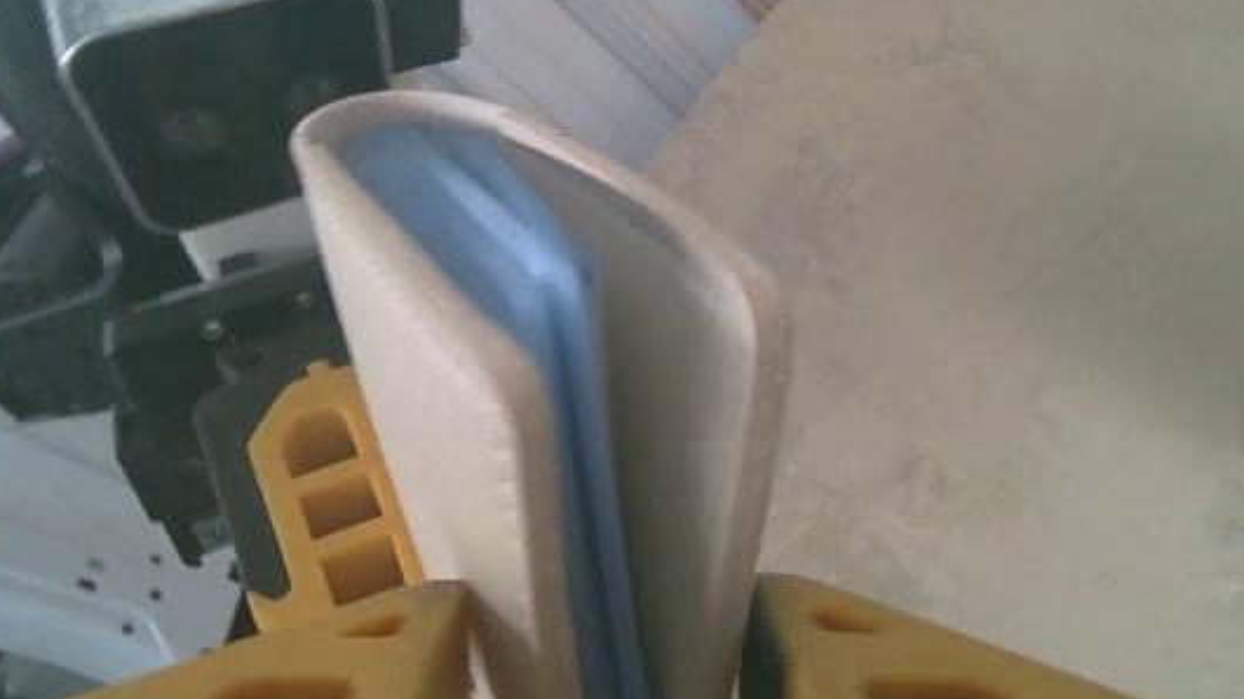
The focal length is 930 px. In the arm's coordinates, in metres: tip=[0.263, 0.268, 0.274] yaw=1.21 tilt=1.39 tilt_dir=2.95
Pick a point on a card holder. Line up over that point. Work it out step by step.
Card holder: at (695, 324)
Going straight down, the gripper lands at: (611, 618)
Error right in the picture ≈ 0.030 m
Error up in the picture ≈ 0.003 m
Picture right, in the arm's axes = (cos(yaw), sin(yaw)) = (cos(1.21), sin(1.21)) = (0.353, 0.936)
Picture up, in the arm's axes = (-sin(yaw), cos(yaw)) = (-0.936, 0.353)
Move = error right × picture right + error up × picture up = 0.030 × (0.353, 0.936) + 0.003 × (-0.936, 0.353) = (0.008, 0.029) m
Goal = tip + move = (0.263, 0.268) + (0.008, 0.029) = (0.271, 0.297) m
Length of the move = √(0.008² + 0.029²) = 0.030 m
Lined up already (within 0.02 m)? 0.030 ≥ 0.02, so no
